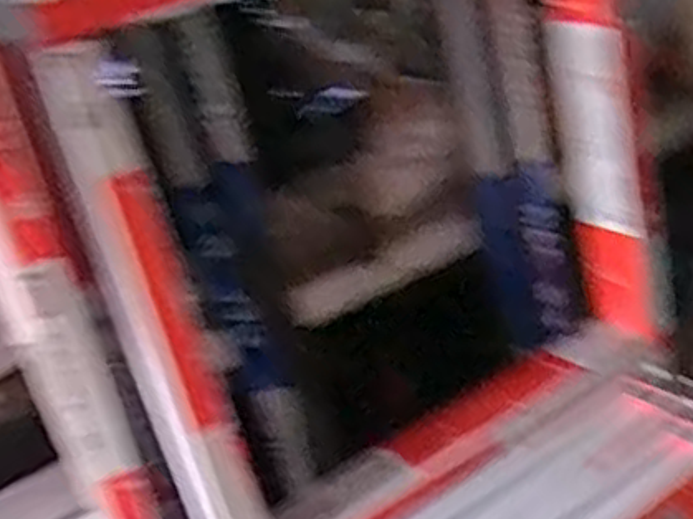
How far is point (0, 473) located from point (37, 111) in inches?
18.13

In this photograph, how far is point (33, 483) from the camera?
106.9 centimetres

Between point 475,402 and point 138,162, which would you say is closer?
point 138,162

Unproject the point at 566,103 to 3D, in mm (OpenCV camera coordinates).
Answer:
(246, -175, 1093)

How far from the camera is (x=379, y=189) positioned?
123.5 centimetres

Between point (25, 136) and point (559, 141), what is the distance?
0.597m

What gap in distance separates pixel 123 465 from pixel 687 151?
34.87 inches

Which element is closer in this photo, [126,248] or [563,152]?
[126,248]

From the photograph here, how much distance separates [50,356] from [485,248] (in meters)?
0.620

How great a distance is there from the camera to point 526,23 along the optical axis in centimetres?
107.5

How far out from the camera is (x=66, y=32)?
77.6 centimetres

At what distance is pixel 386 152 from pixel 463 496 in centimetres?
43.5

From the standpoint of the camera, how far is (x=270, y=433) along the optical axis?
1057mm

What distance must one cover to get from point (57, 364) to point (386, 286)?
481 mm

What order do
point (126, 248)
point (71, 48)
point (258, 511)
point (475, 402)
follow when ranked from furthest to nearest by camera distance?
point (475, 402) → point (258, 511) → point (126, 248) → point (71, 48)

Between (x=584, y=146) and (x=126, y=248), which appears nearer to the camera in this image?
(x=126, y=248)

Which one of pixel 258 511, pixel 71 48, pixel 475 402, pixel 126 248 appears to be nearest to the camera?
pixel 71 48

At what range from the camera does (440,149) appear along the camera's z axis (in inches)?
48.15

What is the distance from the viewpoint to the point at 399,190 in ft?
4.051

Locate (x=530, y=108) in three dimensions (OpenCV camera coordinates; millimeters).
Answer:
(210, -173, 1120)

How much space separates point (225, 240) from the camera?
993 millimetres

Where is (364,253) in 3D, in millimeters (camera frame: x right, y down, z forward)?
(24, -7, 1238)

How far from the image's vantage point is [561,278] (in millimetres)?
1181
